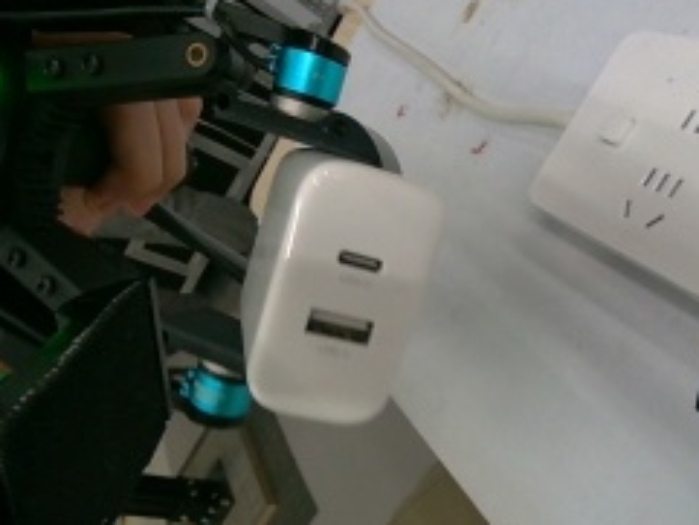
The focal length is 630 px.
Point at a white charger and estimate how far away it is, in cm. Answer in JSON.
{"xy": [343, 256], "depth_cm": 11.3}
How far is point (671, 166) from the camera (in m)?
0.24
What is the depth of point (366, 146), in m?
0.14
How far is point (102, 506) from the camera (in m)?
0.08
